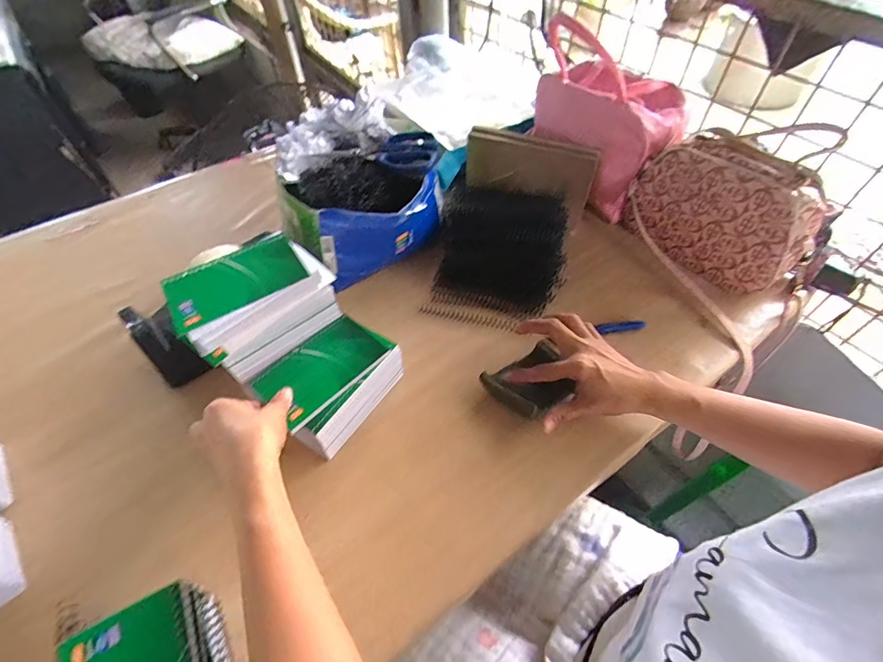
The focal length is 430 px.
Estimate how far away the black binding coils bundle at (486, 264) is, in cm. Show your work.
Edge pixels: (516, 191), (487, 325)
Actual size: about 18.8 cm
Size in the image = sqrt((516 - 487)^2 + (325 - 191)^2) = 137 px
Distance = focal length * actual size / size in the image = 430 * 18.8 / 137 = 59.0 cm
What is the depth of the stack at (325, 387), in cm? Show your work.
Edge pixels: (379, 334), (292, 435)
Actual size: about 14.9 cm
Size in the image = sqrt((379 - 292)^2 + (435 - 334)^2) = 133 px
Distance = focal length * actual size / size in the image = 430 * 14.9 / 133 = 48.2 cm
